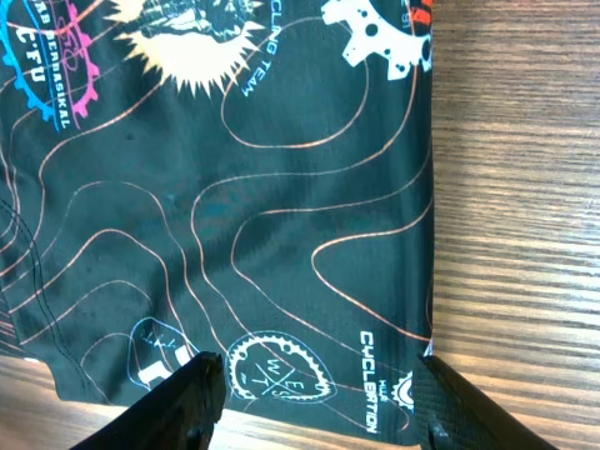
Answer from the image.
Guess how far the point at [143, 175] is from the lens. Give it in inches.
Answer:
Looks like 5.8 inches.
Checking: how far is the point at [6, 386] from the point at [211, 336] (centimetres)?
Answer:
I get 17.9 centimetres.
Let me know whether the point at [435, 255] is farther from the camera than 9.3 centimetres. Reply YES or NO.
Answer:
YES.
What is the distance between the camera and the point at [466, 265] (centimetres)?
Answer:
I'd estimate 13.1 centimetres.
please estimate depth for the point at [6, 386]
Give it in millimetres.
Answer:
256 millimetres.
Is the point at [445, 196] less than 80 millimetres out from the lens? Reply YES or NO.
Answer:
NO.
